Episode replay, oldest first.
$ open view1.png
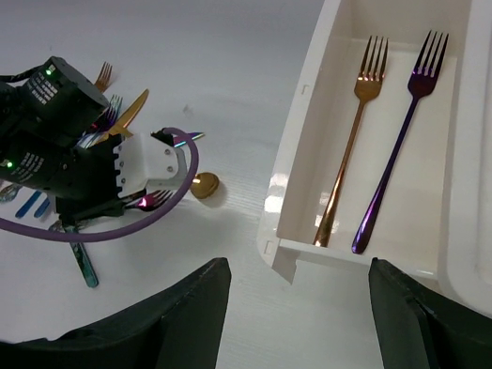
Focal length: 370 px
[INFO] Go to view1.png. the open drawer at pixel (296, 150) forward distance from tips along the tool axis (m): 0.124
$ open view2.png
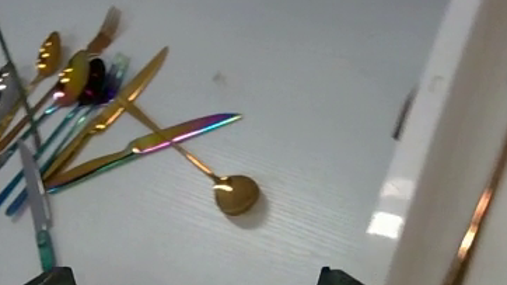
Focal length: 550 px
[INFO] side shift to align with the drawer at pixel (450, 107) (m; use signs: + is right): 0.121
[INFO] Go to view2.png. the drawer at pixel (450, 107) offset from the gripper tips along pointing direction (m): 0.123
